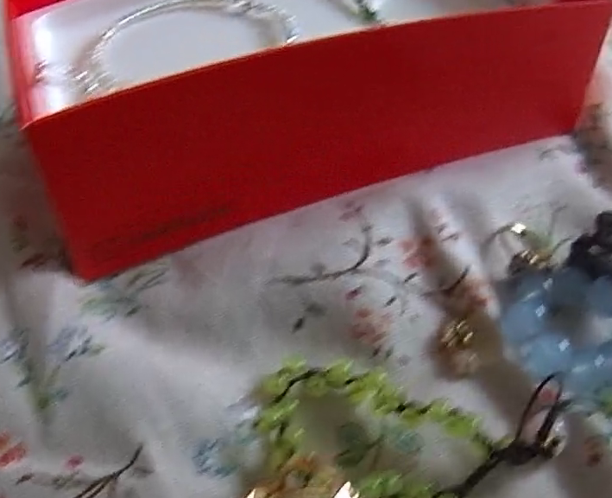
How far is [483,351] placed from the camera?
160mm

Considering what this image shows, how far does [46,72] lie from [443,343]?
5.33 inches

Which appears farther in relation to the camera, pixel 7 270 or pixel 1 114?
pixel 1 114

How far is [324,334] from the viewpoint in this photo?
16.3 cm

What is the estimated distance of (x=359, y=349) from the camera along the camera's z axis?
16.0cm

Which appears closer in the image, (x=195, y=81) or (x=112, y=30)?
(x=195, y=81)

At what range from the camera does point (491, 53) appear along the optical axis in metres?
0.174

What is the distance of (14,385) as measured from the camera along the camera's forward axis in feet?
0.486

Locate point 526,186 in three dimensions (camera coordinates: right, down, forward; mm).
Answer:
(72, -22, 198)

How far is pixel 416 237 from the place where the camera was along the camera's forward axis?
0.181 meters

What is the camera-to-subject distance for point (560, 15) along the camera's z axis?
0.173 metres

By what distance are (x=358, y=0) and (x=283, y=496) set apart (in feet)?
0.528

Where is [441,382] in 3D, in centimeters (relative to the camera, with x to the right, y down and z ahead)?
(3.5, 3.3, 15.5)

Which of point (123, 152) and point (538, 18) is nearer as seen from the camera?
point (123, 152)

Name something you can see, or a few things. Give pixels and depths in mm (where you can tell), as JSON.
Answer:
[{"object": "green bead bracelet", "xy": [366, 430]}, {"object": "red box", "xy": [322, 144], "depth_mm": 175}, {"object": "clear bead bracelet", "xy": [184, 32]}]

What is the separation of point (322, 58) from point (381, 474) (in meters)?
0.102

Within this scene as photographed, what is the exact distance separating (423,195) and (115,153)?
9.2 centimetres

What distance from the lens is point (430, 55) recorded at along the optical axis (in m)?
0.166
